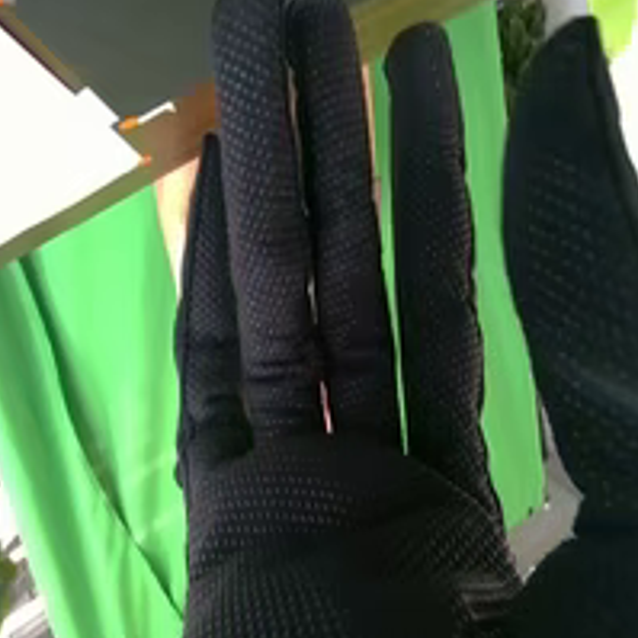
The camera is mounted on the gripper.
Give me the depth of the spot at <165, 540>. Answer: ~1.28 m
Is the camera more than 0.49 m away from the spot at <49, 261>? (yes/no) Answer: Yes
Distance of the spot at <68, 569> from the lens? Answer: ~1.21 m
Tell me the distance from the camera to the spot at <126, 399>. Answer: ~1.25 m
